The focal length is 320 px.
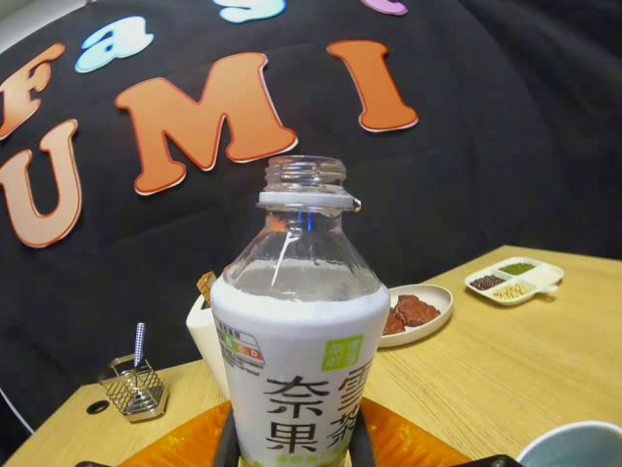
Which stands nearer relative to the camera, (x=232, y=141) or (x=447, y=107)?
(x=232, y=141)

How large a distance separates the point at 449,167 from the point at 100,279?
33.74 inches

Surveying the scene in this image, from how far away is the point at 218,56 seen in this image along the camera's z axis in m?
0.625

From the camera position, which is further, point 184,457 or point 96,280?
point 96,280

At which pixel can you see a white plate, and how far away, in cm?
(432, 300), 53.7 cm

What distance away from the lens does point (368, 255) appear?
678 mm

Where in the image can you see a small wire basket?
(133, 388)

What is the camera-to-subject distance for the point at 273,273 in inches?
3.48

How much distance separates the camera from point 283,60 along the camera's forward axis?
0.650 m

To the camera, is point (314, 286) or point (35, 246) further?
point (35, 246)

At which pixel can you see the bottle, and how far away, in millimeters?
[297, 364], 81 millimeters

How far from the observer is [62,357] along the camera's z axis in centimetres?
55.4

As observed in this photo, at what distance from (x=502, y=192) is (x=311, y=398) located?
2.911 ft

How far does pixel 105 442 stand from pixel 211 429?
1.322 feet

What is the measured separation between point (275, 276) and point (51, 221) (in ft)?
2.445

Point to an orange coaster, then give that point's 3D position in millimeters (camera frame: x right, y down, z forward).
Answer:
[178, 452], at (-47, 88, 81)

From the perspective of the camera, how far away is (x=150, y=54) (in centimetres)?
60.3

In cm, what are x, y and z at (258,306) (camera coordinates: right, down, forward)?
(-1.4, 2.2, 8.1)

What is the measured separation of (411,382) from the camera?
1.077 ft

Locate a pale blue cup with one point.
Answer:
(576, 459)

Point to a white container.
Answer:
(202, 334)

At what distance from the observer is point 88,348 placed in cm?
56.9

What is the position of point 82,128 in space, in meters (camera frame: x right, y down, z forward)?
(-0.516, -0.299, 0.567)
